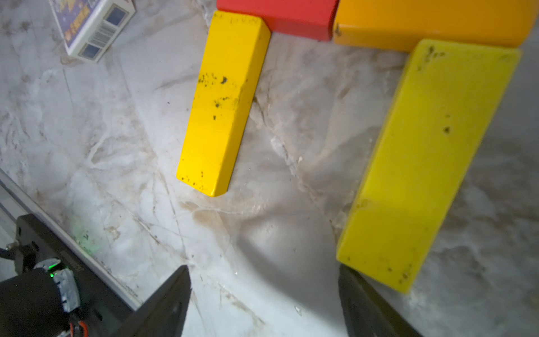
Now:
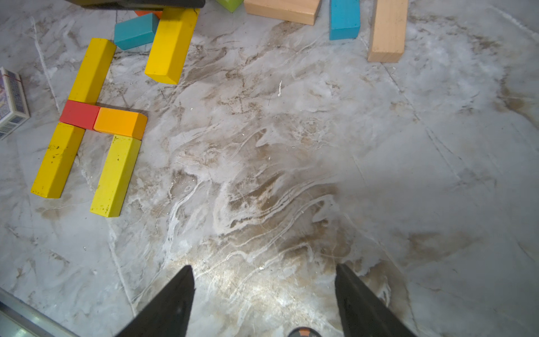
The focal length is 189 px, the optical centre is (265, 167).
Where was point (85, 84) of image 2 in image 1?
out of view
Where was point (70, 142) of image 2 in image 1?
[251, 67]
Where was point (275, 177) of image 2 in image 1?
out of view
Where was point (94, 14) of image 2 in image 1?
out of view
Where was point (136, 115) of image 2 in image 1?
out of view
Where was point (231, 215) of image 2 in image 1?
out of view
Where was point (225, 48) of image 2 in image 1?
out of view
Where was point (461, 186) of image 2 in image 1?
out of view
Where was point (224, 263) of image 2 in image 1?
out of view
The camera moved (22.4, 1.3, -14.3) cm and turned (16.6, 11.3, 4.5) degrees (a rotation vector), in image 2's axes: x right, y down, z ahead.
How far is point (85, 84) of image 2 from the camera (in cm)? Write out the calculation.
In image 1: out of view, so can't triangulate
Depth ~ 25.5 cm
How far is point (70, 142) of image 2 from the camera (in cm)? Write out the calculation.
In image 1: (251, 67)
Lens distortion: small, but non-square pixels can throw off triangulation
Depth ~ 24.5 cm
